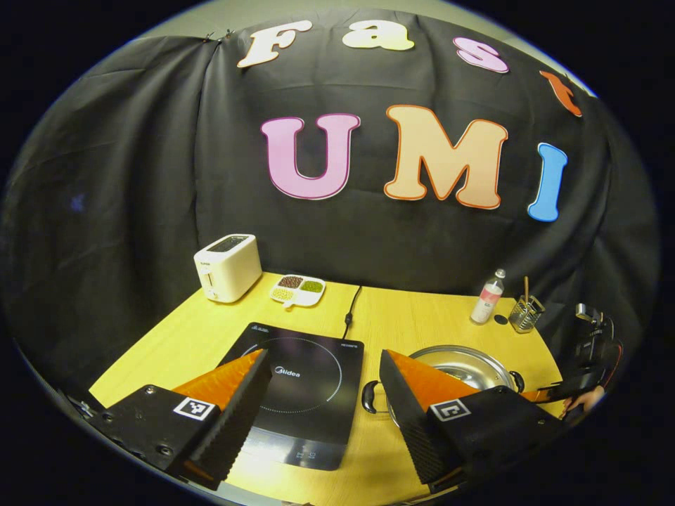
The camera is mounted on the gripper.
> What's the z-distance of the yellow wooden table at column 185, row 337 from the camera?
16.2 inches
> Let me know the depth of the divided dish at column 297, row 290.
25.2 inches
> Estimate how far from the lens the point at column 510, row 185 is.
18.4 inches
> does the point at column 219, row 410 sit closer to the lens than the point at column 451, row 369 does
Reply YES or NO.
YES
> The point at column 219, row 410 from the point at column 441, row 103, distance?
27.0 inches
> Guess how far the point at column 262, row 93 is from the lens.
18.5 inches
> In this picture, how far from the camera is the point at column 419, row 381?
3.8 inches
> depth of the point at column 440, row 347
14.5 inches
